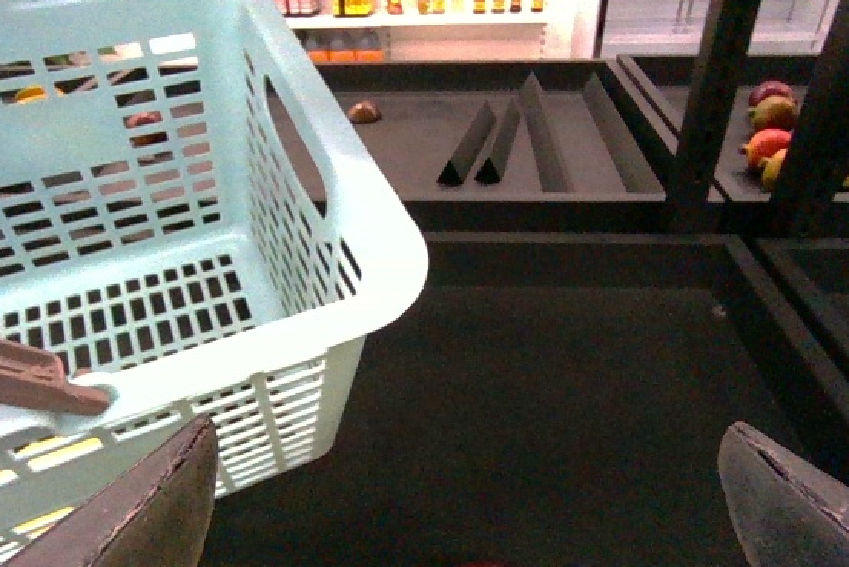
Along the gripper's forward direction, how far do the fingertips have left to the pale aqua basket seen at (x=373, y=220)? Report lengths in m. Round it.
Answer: about 0.15 m
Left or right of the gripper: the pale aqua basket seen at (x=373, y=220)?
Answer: left
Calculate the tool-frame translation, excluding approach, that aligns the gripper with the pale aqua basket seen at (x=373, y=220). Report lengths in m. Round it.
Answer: left 0.03 m / down 0.02 m
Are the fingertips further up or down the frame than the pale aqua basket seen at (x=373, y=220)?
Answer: down
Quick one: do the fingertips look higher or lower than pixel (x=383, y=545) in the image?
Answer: higher
